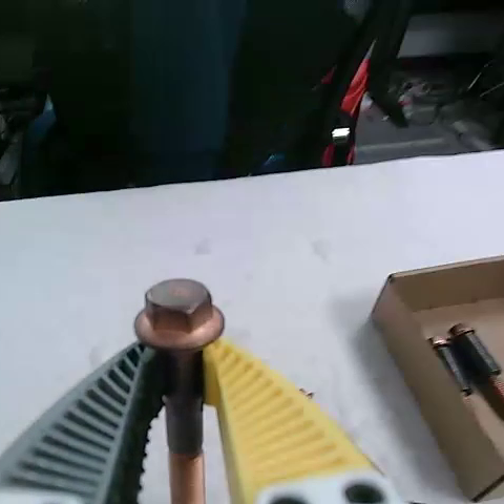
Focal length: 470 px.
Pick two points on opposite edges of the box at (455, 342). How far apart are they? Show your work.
Real size: about 14.9 cm
Endpoints: (455, 264), (455, 471)
Size in the image = 471 - 264 = 207 px
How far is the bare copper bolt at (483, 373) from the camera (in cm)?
33.6
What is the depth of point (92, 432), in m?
0.090
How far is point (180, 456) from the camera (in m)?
0.134
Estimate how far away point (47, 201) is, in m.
0.504
